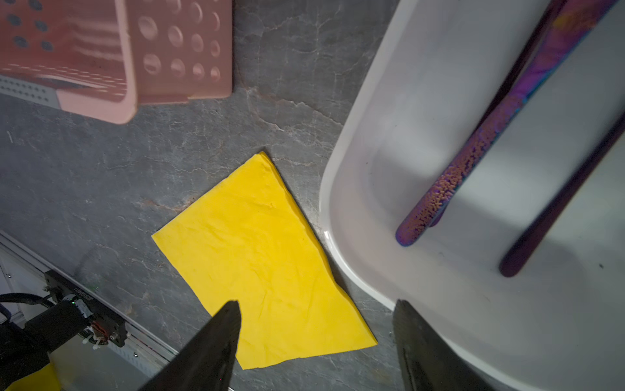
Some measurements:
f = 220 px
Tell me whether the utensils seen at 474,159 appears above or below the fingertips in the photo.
above

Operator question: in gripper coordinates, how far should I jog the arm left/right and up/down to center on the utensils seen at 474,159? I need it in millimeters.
95 millimeters to the right and 44 millimeters up

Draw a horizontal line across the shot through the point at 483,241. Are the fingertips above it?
no

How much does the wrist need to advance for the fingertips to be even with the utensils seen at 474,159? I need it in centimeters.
6.0 centimeters

